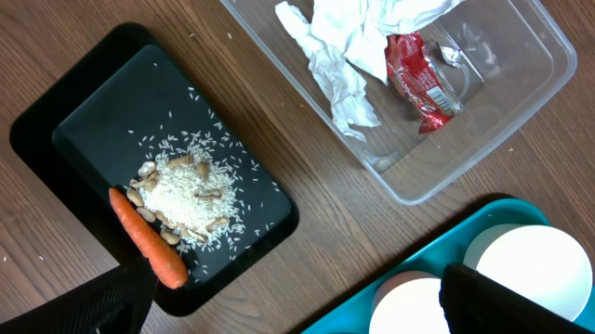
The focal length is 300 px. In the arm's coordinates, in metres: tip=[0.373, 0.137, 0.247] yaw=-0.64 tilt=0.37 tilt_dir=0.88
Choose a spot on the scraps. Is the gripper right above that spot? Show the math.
Scraps: at (186, 194)
Where the gripper would land: (293, 177)
Error right in the image ~ -0.117 m
Error up in the image ~ -0.017 m
Image right, in the arm's axes = (cos(yaw), sin(yaw)) = (cos(-0.64), sin(-0.64)) = (0.802, -0.597)
Image up, in the arm's axes = (-sin(yaw), cos(yaw)) = (0.597, 0.802)
Move = error right * image right + error up * image up = -0.117 * (0.802, -0.597) + (-0.017) * (0.597, 0.802) = (-0.104, 0.056) m
Goal = tip + move = (0.373, 0.137) + (-0.104, 0.056) = (0.269, 0.193) m
Distance to move = sqrt((-0.104)**2 + 0.056**2) = 0.118 m
Lined up (within 0.02 m)? 0.118 >= 0.02, so no
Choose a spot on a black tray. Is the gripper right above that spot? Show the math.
Black tray: at (93, 102)
Where the gripper would land: (293, 177)
Error right in the image ~ -0.223 m
Error up in the image ~ 0.082 m
Image right, in the arm's axes = (cos(yaw), sin(yaw)) = (cos(-0.64), sin(-0.64)) = (0.802, -0.597)
Image up, in the arm's axes = (-sin(yaw), cos(yaw)) = (0.597, 0.802)
Move = error right * image right + error up * image up = -0.223 * (0.802, -0.597) + 0.082 * (0.597, 0.802) = (-0.130, 0.199) m
Goal = tip + move = (0.373, 0.137) + (-0.130, 0.199) = (0.243, 0.336) m
Distance to move = sqrt((-0.130)**2 + 0.199**2) = 0.238 m
Lined up (within 0.02 m)? 0.238 >= 0.02, so no
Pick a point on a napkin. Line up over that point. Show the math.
Napkin: at (349, 46)
Where the gripper would land: (293, 177)
Error right in the image ~ 0.052 m
Error up in the image ~ 0.134 m
Image right, in the arm's axes = (cos(yaw), sin(yaw)) = (cos(-0.64), sin(-0.64)) = (0.802, -0.597)
Image up, in the arm's axes = (-sin(yaw), cos(yaw)) = (0.597, 0.802)
Move = error right * image right + error up * image up = 0.052 * (0.802, -0.597) + 0.134 * (0.597, 0.802) = (0.122, 0.076) m
Goal = tip + move = (0.373, 0.137) + (0.122, 0.076) = (0.495, 0.213) m
Distance to move = sqrt(0.122**2 + 0.076**2) = 0.144 m
Already lined up (within 0.02 m)? 0.144 >= 0.02, so no
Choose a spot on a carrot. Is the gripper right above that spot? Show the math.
Carrot: at (147, 236)
Where the gripper would land: (293, 177)
Error right in the image ~ -0.160 m
Error up in the image ~ -0.064 m
Image right, in the arm's axes = (cos(yaw), sin(yaw)) = (cos(-0.64), sin(-0.64)) = (0.802, -0.597)
Image up, in the arm's axes = (-sin(yaw), cos(yaw)) = (0.597, 0.802)
Move = error right * image right + error up * image up = -0.160 * (0.802, -0.597) + (-0.064) * (0.597, 0.802) = (-0.167, 0.044) m
Goal = tip + move = (0.373, 0.137) + (-0.167, 0.044) = (0.206, 0.181) m
Distance to move = sqrt((-0.167)**2 + 0.044**2) = 0.173 m
Lined up (within 0.02 m)? 0.173 >= 0.02, so no
